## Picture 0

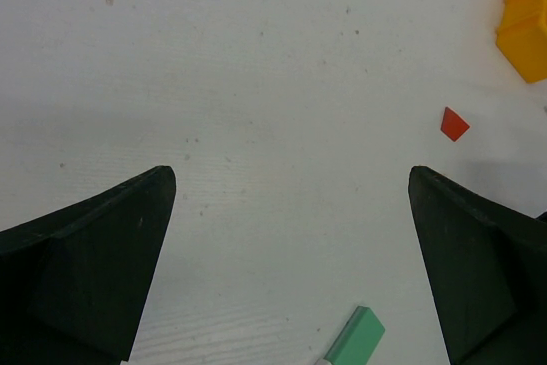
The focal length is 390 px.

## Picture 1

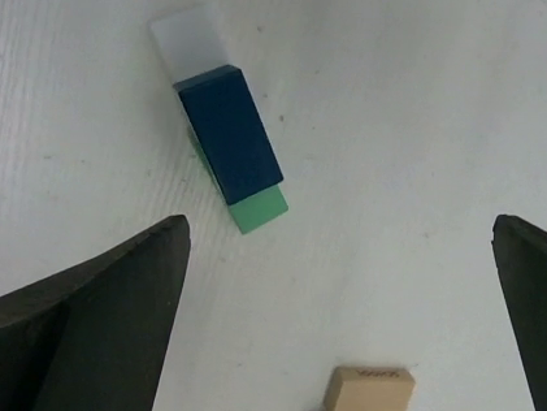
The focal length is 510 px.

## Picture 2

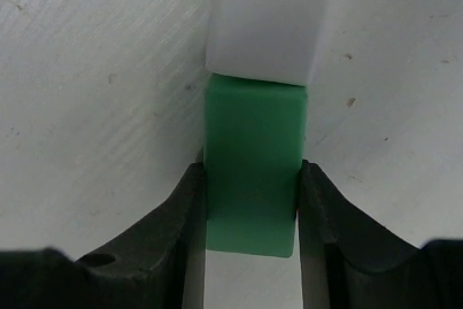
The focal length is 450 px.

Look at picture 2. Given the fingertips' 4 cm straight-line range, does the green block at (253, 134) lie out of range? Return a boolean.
false

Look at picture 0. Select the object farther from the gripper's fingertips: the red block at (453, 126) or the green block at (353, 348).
the red block

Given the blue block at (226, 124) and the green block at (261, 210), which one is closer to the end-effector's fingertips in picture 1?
the blue block

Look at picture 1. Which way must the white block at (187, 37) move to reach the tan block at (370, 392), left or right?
right

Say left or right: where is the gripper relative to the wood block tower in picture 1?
right

